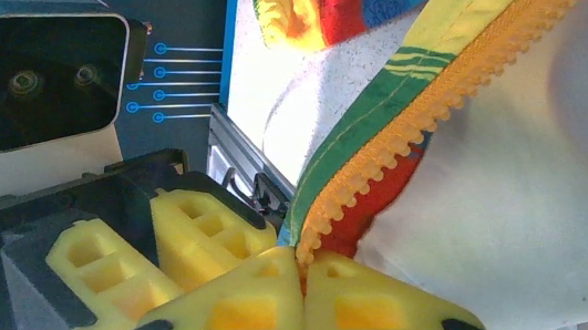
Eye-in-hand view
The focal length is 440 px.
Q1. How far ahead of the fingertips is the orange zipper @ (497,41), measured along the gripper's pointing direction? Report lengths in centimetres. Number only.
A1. 1.8

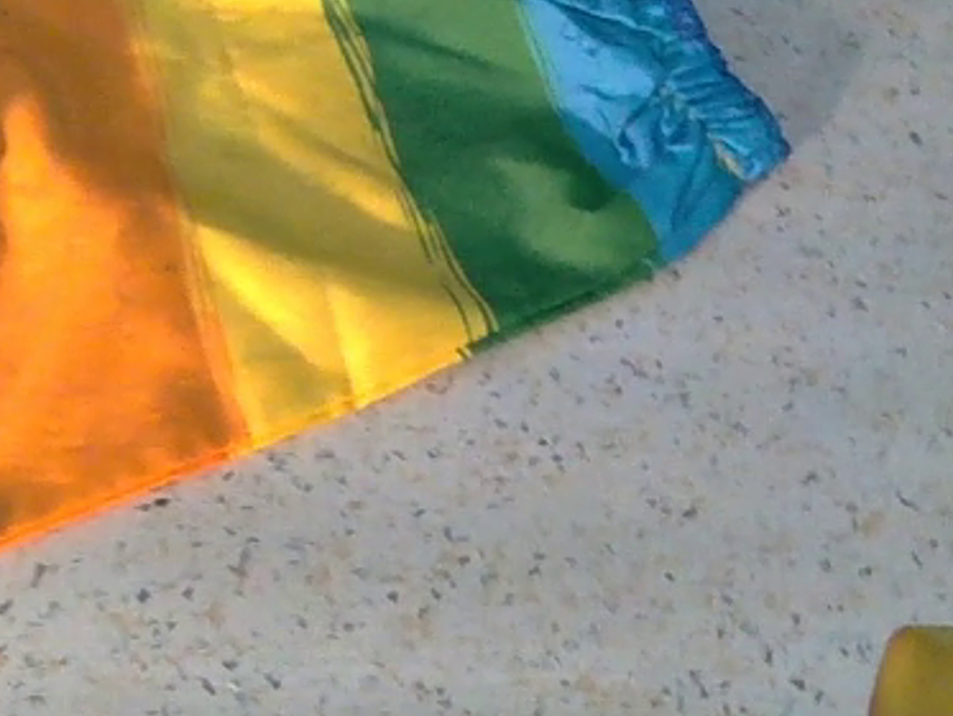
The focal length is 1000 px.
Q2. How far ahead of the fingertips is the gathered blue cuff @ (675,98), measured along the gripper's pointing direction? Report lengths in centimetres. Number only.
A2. 20.1

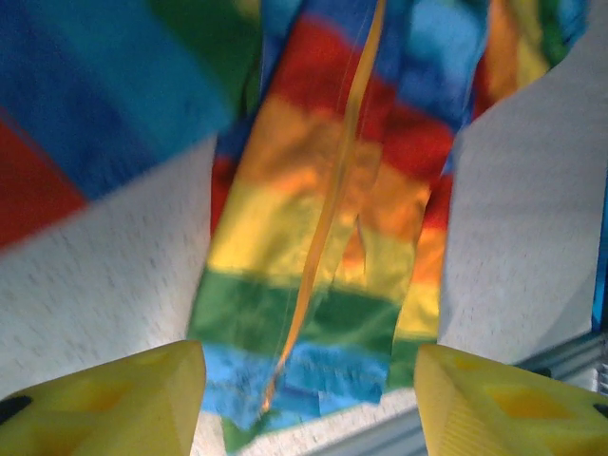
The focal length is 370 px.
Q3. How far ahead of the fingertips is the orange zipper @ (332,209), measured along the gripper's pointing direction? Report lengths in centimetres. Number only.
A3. 17.3

